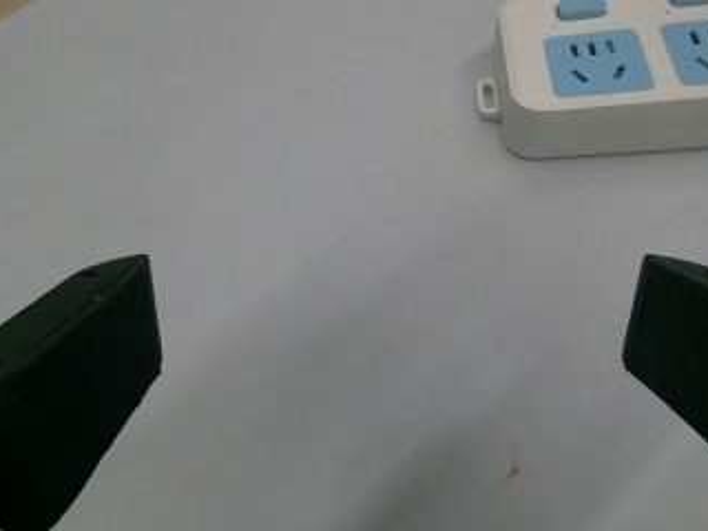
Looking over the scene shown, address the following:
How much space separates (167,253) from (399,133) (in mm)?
116

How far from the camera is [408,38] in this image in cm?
24.8

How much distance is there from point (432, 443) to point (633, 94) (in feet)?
0.464

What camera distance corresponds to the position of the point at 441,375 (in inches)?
6.49

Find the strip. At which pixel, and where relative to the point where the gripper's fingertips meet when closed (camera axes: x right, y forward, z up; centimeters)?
[662,71], offset (10.1, 6.1, 7.2)

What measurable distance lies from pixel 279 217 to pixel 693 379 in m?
0.161

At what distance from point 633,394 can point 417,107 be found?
0.489 ft

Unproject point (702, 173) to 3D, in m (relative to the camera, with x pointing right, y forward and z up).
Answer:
(0.134, 0.183, 0.036)

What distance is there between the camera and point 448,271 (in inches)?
7.19

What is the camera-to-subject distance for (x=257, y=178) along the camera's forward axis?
8.68 inches

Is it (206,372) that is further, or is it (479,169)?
(479,169)

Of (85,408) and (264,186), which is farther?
(264,186)

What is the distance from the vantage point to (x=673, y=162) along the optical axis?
188mm

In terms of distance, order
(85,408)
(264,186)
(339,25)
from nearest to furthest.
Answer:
(85,408), (264,186), (339,25)

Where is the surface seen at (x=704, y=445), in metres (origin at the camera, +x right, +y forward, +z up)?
(0.105, 0.141, -0.054)

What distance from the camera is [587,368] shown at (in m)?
0.157

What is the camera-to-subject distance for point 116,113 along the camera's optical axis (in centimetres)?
25.8

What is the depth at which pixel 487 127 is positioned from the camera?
0.695 ft
